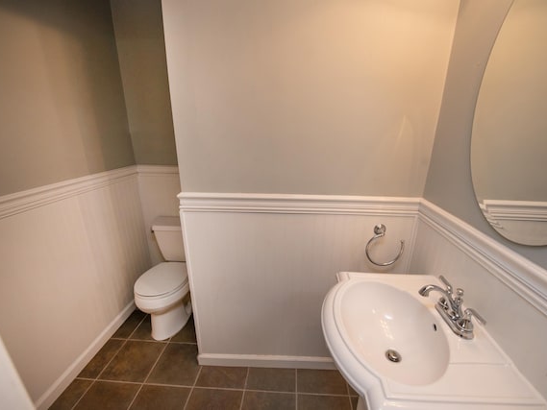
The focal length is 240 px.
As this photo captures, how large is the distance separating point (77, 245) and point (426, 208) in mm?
1901

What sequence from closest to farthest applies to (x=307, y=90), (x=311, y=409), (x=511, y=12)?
(x=511, y=12)
(x=307, y=90)
(x=311, y=409)

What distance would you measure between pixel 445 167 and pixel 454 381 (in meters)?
0.76

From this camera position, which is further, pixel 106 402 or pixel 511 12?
pixel 106 402

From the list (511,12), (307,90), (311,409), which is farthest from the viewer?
(311,409)

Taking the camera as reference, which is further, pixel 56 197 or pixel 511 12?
pixel 56 197

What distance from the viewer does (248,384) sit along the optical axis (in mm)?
1396

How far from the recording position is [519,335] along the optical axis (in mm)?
597

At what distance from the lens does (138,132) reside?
1.77m

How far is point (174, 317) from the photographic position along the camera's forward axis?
68.3 inches

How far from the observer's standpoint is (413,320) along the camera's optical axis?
0.84 metres

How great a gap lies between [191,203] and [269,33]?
0.84 m

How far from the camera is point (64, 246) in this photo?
4.50 feet

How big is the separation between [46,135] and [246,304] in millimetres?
1348

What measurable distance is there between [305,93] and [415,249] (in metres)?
0.95

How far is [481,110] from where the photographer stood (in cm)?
75

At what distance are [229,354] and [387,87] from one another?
5.61ft

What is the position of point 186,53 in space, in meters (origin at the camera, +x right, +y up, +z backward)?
(-0.36, 0.65, -1.03)

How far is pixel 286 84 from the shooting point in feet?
3.38

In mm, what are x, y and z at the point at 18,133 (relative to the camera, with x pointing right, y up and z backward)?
(-1144, 322, -1141)

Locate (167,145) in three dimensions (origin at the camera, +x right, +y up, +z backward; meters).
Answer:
(-0.76, 0.43, -1.76)

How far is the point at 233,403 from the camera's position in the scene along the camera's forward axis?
1299mm

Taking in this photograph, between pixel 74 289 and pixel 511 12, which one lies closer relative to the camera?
pixel 511 12
